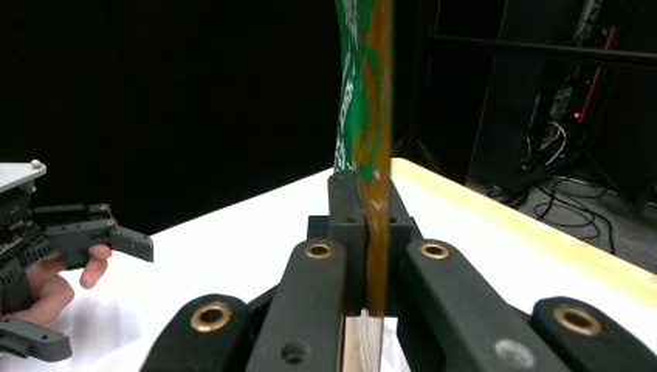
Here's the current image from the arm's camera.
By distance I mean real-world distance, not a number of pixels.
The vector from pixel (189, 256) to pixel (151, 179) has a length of 0.771 meters.
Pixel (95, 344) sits 0.315 meters from the camera.
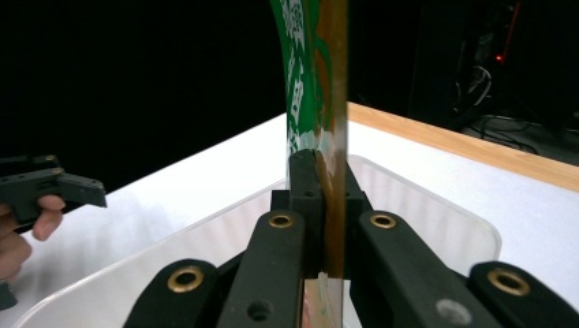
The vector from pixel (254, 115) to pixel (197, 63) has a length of 0.313 meters.
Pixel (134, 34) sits 0.914 meters from the camera.
